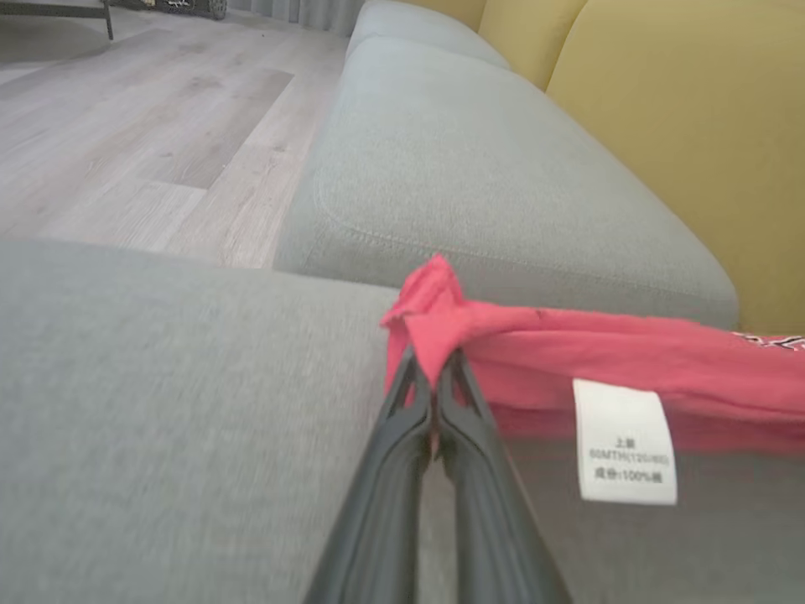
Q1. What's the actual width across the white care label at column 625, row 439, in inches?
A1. 1.0 inches

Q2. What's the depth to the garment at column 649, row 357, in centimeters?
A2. 12.6 centimeters

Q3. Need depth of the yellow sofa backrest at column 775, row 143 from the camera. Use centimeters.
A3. 53.2 centimeters

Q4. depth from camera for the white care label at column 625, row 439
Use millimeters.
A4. 108 millimeters

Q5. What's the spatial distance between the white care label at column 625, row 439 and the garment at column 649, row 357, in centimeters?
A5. 3.2 centimeters

